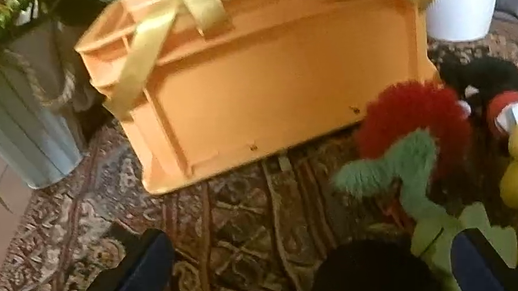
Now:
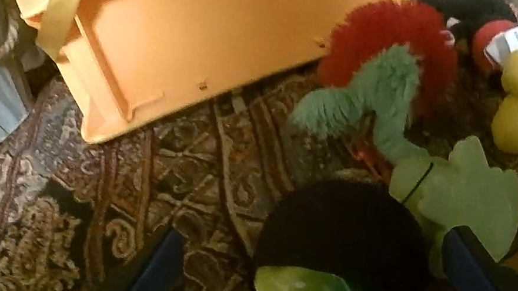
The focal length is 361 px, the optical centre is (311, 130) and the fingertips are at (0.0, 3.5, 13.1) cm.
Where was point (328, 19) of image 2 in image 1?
[362, 90]
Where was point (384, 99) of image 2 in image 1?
[409, 170]
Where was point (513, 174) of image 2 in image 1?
[510, 231]
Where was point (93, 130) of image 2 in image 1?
[156, 183]
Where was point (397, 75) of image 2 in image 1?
[419, 154]
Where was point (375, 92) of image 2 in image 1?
[401, 165]
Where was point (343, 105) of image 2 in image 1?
[376, 174]
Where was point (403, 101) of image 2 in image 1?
[424, 173]
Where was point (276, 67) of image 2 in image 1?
[317, 132]
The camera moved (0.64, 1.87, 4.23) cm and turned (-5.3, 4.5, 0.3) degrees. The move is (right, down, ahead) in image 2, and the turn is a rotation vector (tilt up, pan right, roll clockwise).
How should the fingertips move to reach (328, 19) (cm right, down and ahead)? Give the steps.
Same point in image 1: (362, 90)
Lens distortion: too large to triangulate
Depth by eye ≈ 26.5 cm
Right of the camera ≈ 1.3 cm
Down from the camera ≈ -8.5 cm
Offset = (right, down, depth) - fingertips = (1.3, -8.5, 26.5) - (0.0, 3.5, 13.1) = (1.3, -12.0, 13.4) cm
Between the fingers? no
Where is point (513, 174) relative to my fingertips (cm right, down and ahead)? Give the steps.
Same point in image 1: (510, 231)
Lens distortion: too large to triangulate
Depth by eye ≈ 14.2 cm
Right of the camera ≈ 9.0 cm
Down from the camera ≈ 2.0 cm
Offset = (right, down, depth) - fingertips = (9.0, 2.0, 14.2) - (0.0, 3.5, 13.1) = (9.0, -1.5, 1.1) cm
Between the fingers? no
